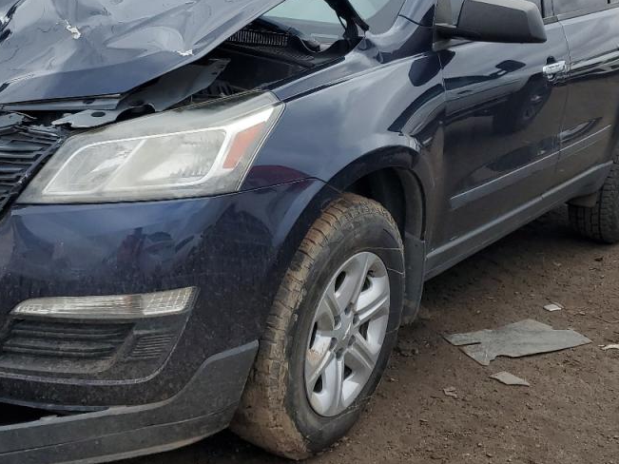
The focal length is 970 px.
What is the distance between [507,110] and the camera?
356 centimetres

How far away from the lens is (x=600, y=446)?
3.14 meters

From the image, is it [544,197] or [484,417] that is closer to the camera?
[484,417]

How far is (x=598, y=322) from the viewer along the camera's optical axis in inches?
166

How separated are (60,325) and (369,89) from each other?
3.73 ft

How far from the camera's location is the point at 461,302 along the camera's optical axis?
14.0 ft

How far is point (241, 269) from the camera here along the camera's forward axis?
7.68 ft

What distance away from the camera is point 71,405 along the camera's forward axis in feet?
7.29

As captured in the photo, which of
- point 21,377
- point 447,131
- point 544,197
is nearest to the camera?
point 21,377

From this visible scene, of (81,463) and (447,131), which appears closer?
(81,463)

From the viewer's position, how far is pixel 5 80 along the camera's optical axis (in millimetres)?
2423

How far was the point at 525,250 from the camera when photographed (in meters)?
5.13

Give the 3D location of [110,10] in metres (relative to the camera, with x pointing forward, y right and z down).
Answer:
(2.62, -0.55, -0.62)

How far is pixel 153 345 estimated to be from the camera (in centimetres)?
225

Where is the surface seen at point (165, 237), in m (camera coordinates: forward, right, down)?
(2.21, -0.33, 0.01)

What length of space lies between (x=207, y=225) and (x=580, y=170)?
2.69 meters

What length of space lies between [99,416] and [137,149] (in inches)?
25.0

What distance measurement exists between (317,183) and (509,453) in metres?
1.10

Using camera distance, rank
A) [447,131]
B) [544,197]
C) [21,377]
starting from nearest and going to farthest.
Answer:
[21,377] → [447,131] → [544,197]

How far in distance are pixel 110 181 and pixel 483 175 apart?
1.67 metres

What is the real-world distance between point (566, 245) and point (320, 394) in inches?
113

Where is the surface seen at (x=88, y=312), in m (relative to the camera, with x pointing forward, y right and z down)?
(2.19, -0.51, 0.19)
